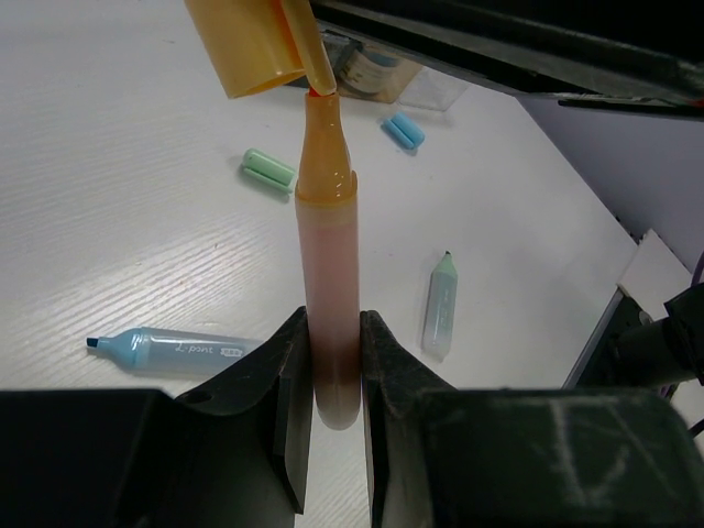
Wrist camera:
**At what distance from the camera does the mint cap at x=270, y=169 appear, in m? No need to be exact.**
About 0.33 metres.

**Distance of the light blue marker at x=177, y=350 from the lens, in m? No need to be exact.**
0.24 metres from the camera.

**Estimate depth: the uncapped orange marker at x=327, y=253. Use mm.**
Somewhere near 100 millimetres.

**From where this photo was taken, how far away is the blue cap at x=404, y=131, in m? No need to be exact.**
0.44 metres.

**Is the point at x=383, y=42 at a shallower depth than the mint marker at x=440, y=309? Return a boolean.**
true

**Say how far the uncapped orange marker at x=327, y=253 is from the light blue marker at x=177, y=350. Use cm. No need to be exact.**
It comes to 18 centimetres.

